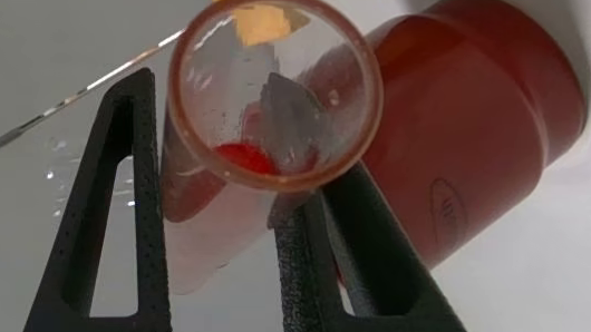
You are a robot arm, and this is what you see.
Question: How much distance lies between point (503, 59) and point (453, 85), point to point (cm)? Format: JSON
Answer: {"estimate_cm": 2.1}

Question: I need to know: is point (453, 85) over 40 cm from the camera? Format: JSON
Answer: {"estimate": false}

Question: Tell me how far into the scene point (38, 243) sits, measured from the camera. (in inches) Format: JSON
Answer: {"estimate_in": 15.3}

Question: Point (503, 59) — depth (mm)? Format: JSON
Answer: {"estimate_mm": 245}

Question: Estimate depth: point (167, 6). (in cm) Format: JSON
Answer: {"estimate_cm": 40.8}

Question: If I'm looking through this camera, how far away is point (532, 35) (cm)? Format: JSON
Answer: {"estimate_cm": 25.3}

